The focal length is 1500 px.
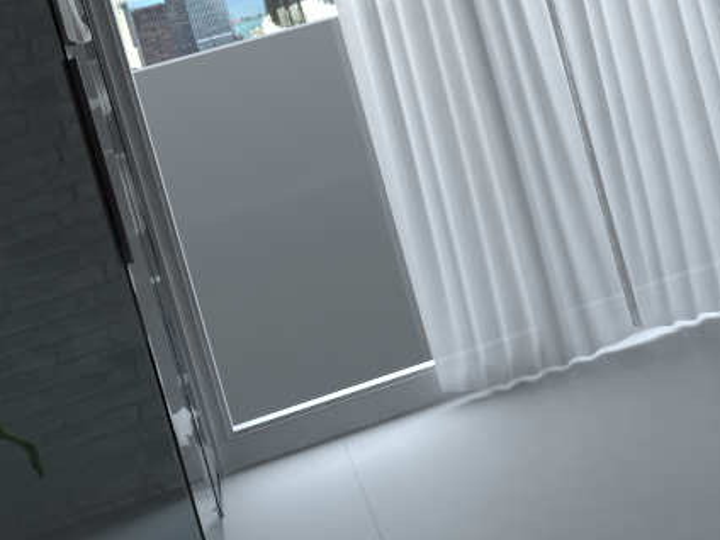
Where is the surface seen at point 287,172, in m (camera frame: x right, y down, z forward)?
(-0.21, -0.29, 4.45)

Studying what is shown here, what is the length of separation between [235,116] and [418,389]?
0.97m

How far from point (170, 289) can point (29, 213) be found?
49.7 inches

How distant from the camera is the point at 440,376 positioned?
4.47 meters

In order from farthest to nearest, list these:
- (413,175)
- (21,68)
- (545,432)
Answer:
(413,175) > (545,432) > (21,68)

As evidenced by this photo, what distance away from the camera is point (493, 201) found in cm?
439

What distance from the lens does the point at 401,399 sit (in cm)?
454

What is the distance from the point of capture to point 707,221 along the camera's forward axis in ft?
14.9

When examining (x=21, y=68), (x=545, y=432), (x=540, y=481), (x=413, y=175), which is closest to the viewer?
(x=21, y=68)

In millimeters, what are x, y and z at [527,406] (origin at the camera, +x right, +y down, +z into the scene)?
(468, 377, 4267)

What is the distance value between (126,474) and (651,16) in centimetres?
208

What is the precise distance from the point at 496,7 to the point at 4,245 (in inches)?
68.4

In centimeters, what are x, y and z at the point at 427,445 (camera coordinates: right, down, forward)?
(19, 47, 421)

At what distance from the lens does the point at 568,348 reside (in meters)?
4.51

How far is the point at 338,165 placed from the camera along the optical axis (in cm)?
446

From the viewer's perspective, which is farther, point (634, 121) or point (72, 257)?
point (634, 121)

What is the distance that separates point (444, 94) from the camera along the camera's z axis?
4312mm

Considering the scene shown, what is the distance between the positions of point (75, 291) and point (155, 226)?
1208mm

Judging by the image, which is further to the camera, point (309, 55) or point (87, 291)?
point (309, 55)

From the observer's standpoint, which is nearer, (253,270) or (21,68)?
(21,68)

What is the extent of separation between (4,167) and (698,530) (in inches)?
62.7

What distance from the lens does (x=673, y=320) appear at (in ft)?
14.9

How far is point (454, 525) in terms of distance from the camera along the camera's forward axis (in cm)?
361
